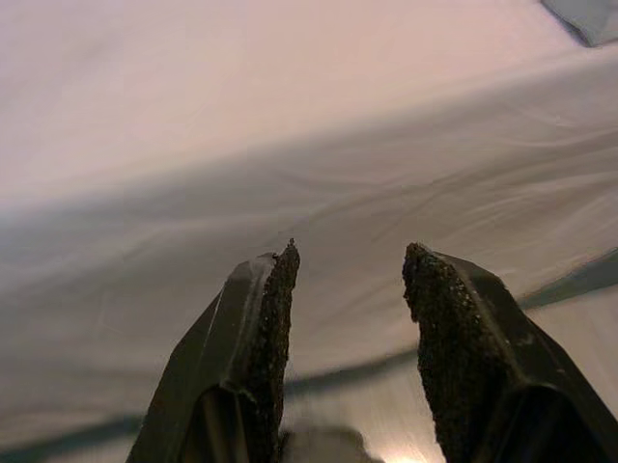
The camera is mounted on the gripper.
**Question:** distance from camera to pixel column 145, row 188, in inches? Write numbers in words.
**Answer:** seven inches

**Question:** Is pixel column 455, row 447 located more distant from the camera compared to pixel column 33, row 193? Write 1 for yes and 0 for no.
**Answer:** 0

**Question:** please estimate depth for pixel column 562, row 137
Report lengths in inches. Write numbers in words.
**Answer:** eight inches

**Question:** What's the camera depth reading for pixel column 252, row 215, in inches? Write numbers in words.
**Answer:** eight inches

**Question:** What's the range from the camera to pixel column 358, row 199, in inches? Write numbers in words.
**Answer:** eight inches

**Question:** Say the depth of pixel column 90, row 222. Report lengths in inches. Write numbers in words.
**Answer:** seven inches

